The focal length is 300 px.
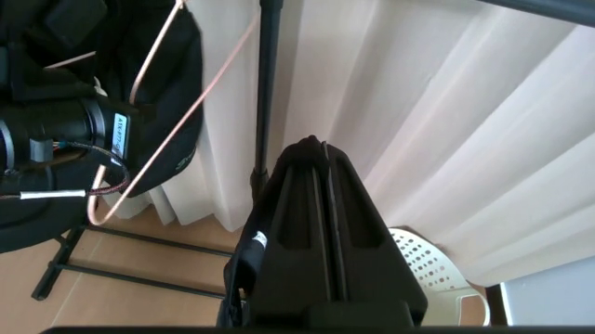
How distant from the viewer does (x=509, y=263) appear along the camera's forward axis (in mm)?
1122

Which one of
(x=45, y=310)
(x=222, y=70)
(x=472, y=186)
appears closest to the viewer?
(x=222, y=70)

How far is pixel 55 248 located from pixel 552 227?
1737 millimetres

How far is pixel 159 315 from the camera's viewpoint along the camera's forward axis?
1.13 m

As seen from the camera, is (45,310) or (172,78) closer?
(172,78)

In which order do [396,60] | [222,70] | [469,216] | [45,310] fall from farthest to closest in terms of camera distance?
1. [45,310]
2. [469,216]
3. [222,70]
4. [396,60]

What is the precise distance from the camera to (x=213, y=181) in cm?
99.7

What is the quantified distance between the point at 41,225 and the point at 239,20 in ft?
1.76

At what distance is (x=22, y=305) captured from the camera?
1083 millimetres

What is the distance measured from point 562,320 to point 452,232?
1.518 feet

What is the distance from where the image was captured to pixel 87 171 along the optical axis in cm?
55.7

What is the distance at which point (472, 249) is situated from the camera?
3.533 feet

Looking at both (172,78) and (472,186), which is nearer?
(172,78)

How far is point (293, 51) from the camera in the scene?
0.53 m

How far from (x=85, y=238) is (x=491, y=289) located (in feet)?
5.76

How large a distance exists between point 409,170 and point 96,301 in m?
1.21

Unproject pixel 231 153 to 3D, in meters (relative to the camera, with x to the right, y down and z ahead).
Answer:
(-0.182, -0.039, 0.867)

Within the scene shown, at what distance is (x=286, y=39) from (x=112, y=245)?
117.3 centimetres

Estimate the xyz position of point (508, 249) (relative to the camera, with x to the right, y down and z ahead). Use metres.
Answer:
(0.713, 0.276, 1.014)

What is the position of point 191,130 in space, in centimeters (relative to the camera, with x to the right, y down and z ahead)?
(-22.8, -8.1, 66.5)

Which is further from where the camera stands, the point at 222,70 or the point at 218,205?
the point at 218,205

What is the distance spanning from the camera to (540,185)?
2.360 feet

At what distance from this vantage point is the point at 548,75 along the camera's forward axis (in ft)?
1.63
